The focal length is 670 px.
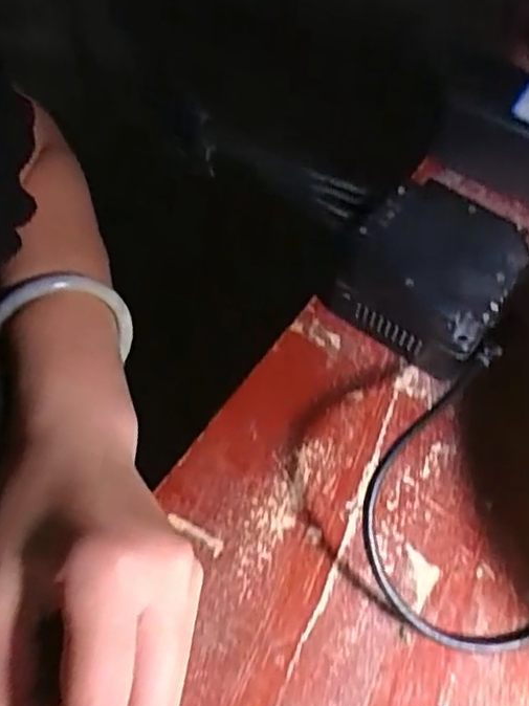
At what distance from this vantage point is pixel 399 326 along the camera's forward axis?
32.8 cm

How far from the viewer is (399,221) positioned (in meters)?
0.332

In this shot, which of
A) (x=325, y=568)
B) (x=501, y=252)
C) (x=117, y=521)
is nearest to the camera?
(x=117, y=521)

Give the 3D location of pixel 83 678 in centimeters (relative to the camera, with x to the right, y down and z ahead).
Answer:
(-5.3, 9.6, 19.9)

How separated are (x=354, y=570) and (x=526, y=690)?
3.20 inches

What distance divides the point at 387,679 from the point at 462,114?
0.993 ft

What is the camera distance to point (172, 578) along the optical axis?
225mm

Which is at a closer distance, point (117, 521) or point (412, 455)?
point (117, 521)

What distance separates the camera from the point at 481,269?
316 millimetres

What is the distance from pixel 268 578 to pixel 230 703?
0.050m

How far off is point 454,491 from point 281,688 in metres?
0.116

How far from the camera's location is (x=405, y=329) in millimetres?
326

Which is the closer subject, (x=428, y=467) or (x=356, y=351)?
(x=428, y=467)

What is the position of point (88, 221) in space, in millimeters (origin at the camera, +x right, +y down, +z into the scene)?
(-97, -73, 373)

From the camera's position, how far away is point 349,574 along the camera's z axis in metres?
0.289

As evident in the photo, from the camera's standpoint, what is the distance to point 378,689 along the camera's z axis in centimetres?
26.3

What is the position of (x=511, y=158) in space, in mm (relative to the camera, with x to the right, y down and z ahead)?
(147, -115, 393)

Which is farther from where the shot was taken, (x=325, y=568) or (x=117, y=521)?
(x=325, y=568)

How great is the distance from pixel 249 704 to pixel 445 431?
152 millimetres

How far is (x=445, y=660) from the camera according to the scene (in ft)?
0.887

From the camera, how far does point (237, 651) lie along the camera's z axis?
0.269 m

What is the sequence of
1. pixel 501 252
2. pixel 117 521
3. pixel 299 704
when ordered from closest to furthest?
pixel 117 521, pixel 299 704, pixel 501 252

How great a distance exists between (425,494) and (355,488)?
0.107 feet
